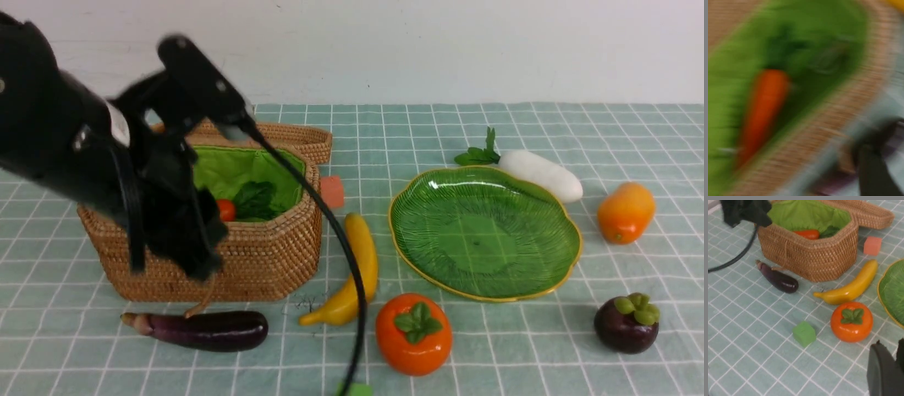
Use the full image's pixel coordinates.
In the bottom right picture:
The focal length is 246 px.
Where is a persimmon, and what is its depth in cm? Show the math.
Location: (850, 322)
Endpoints: (830, 322), (873, 322)
Size in pixels = 873 - 830 = 43 px
True size: about 8.2 cm
Depth = focal length * true size / size in pixels = 246 * 8.2 / 43 = 46.9 cm
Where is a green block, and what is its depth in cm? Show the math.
Location: (804, 333)
Endpoints: (797, 324), (811, 342)
Size in pixels = sqrt((811 - 797)^2 + (342 - 324)^2) = 23 px
True size: about 4.8 cm
Depth = focal length * true size / size in pixels = 246 * 4.8 / 23 = 51.3 cm
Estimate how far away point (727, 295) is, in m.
0.66
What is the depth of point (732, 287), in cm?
67.6
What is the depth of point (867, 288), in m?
0.60
